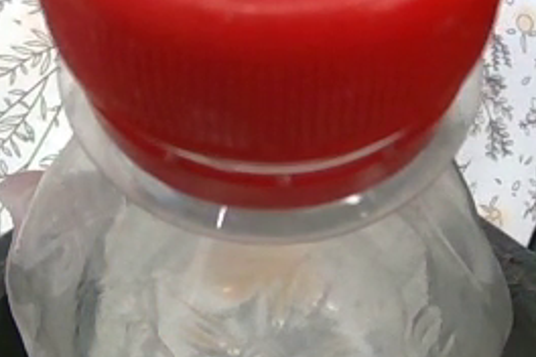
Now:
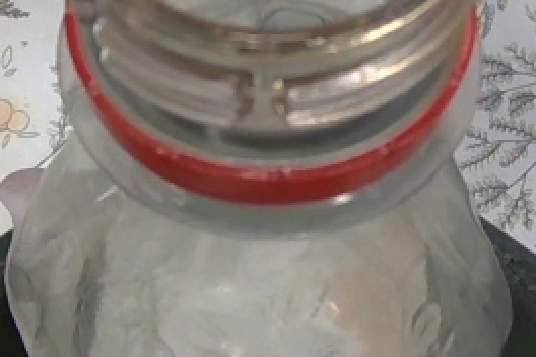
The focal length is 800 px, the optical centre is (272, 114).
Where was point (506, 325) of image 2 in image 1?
on the gripper
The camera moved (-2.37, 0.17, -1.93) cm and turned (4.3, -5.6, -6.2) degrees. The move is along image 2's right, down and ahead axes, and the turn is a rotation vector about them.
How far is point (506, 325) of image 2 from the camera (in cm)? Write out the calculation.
Match in image 1: it moves with the camera, so can't triangulate
Estimated depth ≈ 9.8 cm
